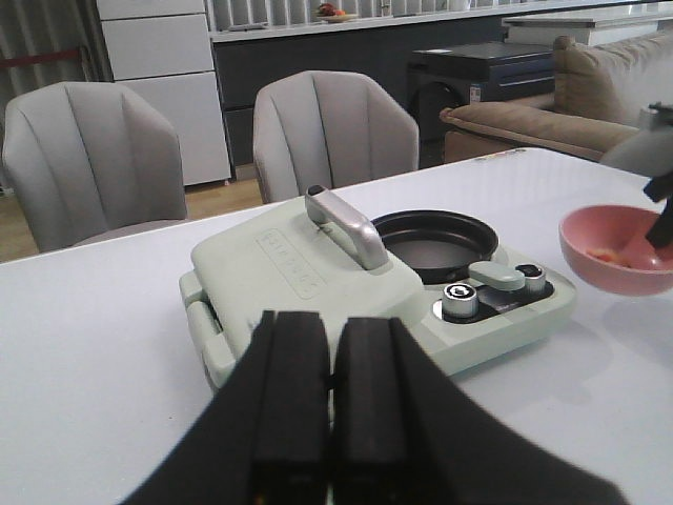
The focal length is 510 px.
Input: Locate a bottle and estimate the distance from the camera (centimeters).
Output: Not in view
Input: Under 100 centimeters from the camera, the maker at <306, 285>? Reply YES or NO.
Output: YES
